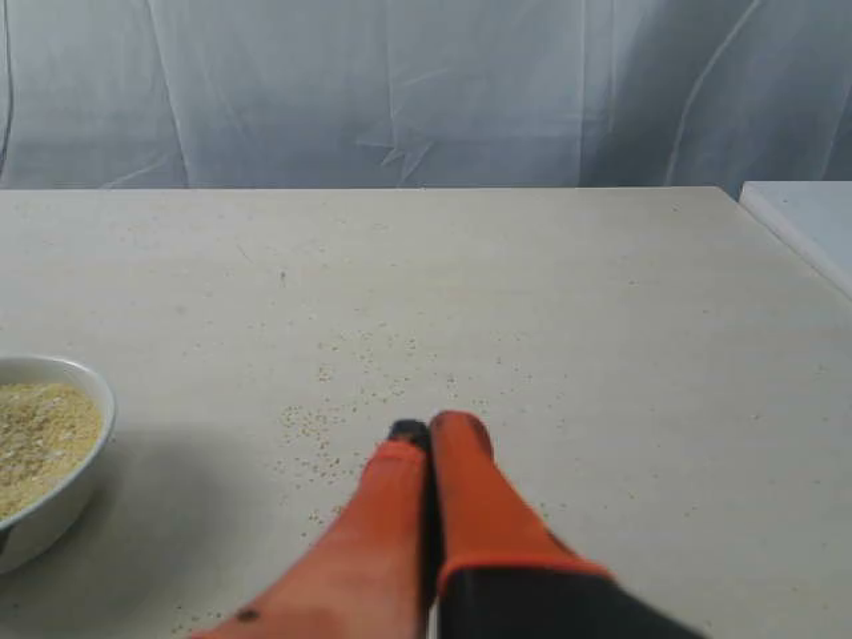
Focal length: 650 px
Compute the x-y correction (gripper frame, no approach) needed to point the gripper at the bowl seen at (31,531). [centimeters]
16.2 cm to the left, 11.3 cm down

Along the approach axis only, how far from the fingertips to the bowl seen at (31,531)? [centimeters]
12.2 cm

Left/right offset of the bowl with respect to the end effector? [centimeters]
16.2 cm to the left

